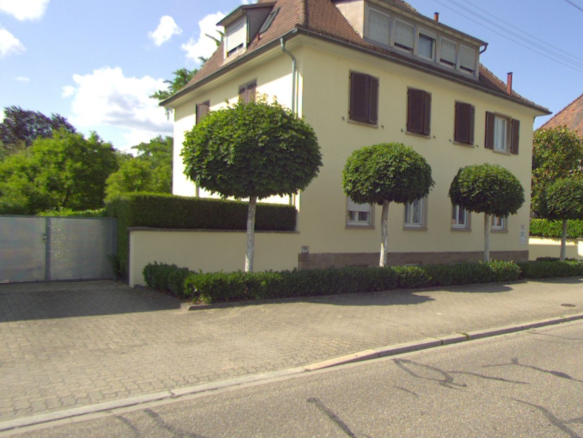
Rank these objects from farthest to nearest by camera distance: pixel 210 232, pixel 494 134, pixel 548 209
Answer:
pixel 494 134, pixel 548 209, pixel 210 232

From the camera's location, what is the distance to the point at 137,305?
364 inches

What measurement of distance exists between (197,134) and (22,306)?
165 inches

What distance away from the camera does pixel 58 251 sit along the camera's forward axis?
489 inches

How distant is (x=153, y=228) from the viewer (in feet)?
39.2

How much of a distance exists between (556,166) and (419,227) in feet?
45.9

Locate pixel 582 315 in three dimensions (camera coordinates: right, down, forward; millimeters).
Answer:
(5716, 1823, 9013)

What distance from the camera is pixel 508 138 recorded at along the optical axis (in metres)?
19.7

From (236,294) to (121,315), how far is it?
2076 mm

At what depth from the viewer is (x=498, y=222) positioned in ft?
63.7

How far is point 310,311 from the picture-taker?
28.4 ft

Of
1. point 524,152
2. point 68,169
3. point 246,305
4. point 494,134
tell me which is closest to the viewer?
point 246,305

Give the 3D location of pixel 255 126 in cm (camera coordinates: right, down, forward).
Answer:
(-67, -172, 979)

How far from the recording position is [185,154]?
34.1 feet

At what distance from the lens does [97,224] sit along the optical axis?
42.2ft

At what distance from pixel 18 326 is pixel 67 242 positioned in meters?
5.38

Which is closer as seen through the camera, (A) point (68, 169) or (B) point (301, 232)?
(B) point (301, 232)

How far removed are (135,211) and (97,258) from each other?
190 centimetres

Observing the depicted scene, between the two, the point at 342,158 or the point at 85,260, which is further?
the point at 342,158

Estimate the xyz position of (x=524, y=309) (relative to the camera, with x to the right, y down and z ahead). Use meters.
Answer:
(4.60, 1.72, 9.18)

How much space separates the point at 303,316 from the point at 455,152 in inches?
464

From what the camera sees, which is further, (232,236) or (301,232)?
(301,232)

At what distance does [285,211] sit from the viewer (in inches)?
551
